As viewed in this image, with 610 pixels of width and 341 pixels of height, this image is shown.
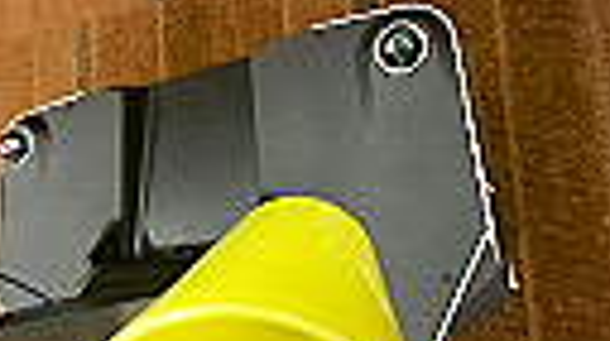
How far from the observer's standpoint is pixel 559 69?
2.061 feet

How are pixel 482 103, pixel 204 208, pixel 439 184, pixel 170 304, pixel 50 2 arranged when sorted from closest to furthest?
pixel 170 304 < pixel 439 184 < pixel 204 208 < pixel 482 103 < pixel 50 2

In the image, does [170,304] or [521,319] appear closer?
[170,304]

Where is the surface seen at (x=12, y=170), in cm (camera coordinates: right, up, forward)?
(-40.5, 0.0, 61.6)

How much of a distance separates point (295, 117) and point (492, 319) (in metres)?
0.438

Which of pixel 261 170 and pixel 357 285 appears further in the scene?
pixel 261 170

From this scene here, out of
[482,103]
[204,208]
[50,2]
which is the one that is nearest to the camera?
[204,208]

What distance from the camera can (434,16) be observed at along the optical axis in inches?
16.96

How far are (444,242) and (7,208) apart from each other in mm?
580

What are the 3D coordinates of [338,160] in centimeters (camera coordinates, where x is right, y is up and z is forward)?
(3.5, 1.0, 44.4)

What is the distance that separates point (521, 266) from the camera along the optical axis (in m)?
0.629

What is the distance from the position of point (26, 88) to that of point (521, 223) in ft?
3.448

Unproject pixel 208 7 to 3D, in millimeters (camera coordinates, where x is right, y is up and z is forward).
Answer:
(-184, 315, 846)

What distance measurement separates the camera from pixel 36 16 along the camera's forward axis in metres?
1.008

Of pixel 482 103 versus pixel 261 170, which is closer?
pixel 261 170

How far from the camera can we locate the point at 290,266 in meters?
0.118

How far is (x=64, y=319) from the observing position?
25.6 centimetres

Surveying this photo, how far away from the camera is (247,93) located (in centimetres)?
53.4

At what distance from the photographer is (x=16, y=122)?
0.616 metres

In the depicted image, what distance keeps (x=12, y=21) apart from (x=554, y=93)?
114.6 centimetres

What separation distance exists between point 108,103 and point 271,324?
53.3 cm

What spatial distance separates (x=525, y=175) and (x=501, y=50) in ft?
0.640

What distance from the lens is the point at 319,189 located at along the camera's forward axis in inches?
17.59
